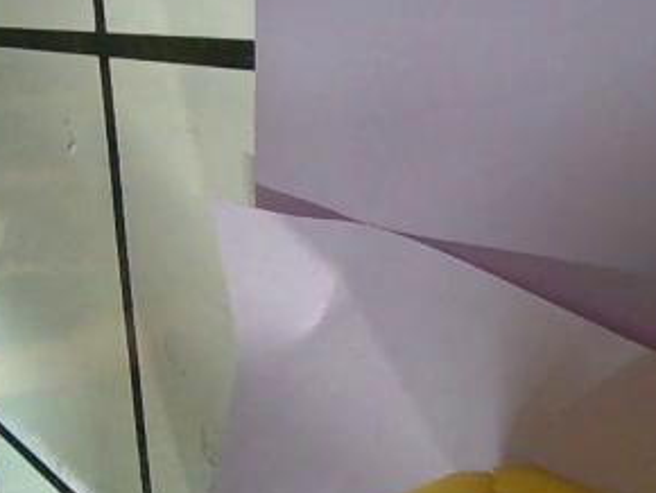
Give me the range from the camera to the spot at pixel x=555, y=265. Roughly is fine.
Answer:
8 cm, roughly.
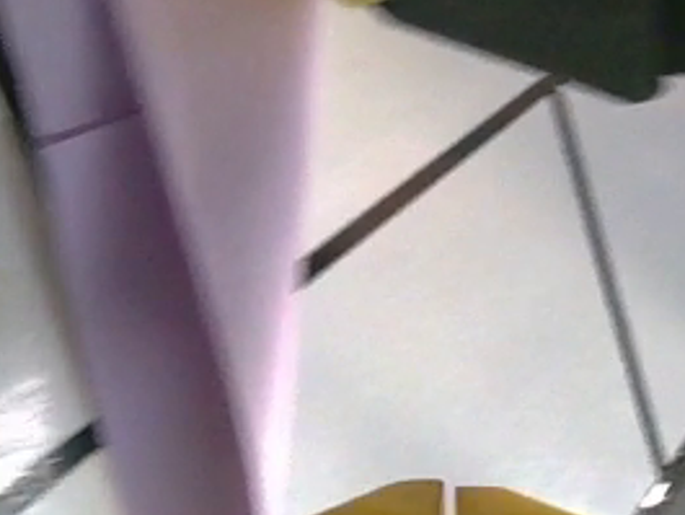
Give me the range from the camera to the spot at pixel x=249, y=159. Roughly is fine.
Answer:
15 cm, roughly.
